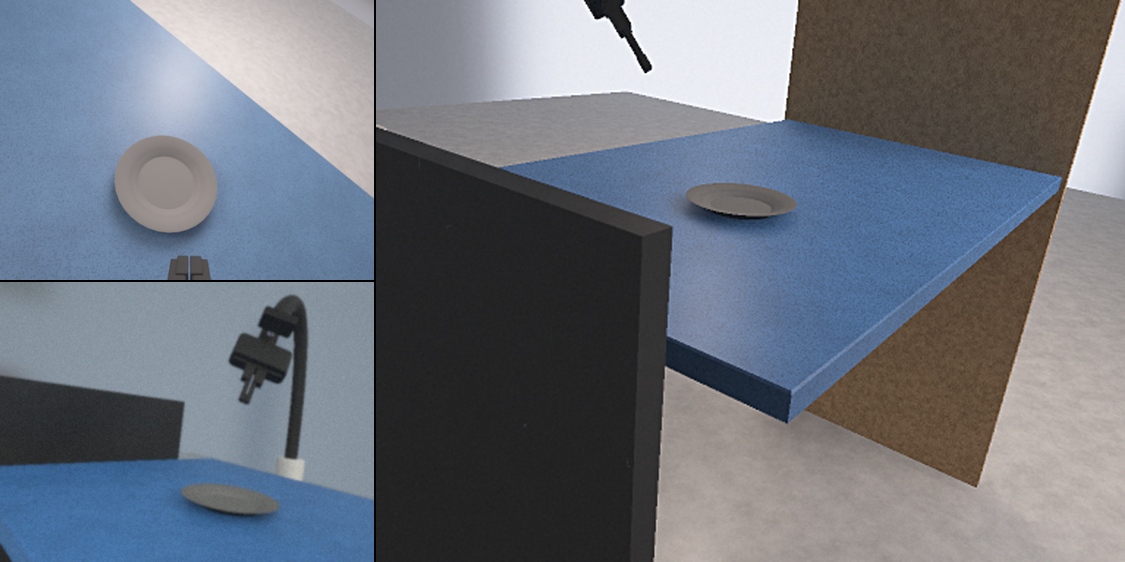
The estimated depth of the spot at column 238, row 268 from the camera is 13 inches.
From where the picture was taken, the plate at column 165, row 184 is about 14 inches away.
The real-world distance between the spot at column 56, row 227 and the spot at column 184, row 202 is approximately 6 inches.
